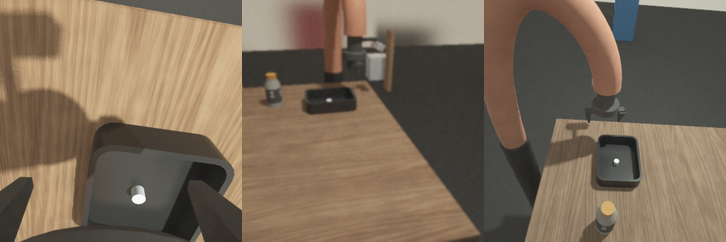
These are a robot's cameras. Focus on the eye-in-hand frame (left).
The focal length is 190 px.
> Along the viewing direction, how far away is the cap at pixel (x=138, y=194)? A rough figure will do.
22 centimeters.
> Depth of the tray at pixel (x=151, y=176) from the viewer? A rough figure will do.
22 centimeters.
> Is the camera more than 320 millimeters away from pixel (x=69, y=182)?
No.
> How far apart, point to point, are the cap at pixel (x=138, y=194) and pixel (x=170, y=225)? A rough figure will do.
9 centimeters.
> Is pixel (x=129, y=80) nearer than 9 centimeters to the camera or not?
No.
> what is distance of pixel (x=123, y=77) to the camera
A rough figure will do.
17 centimeters.
